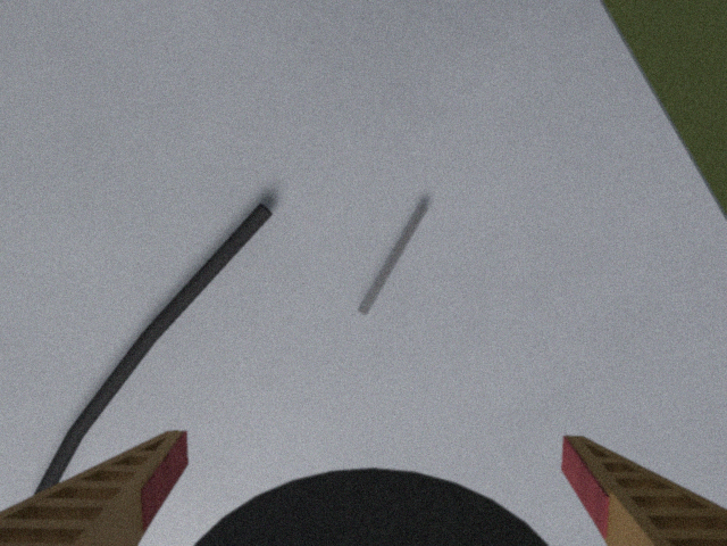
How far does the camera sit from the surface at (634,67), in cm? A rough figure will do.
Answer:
Approx. 24 centimetres
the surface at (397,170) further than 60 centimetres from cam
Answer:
No
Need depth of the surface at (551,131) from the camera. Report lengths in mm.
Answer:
Approx. 243 millimetres
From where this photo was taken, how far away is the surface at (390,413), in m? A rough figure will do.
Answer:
Approx. 0.26 metres
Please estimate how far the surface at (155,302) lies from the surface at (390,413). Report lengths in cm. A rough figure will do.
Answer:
Approx. 10 centimetres
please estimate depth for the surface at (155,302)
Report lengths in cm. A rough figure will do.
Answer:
Approx. 25 centimetres
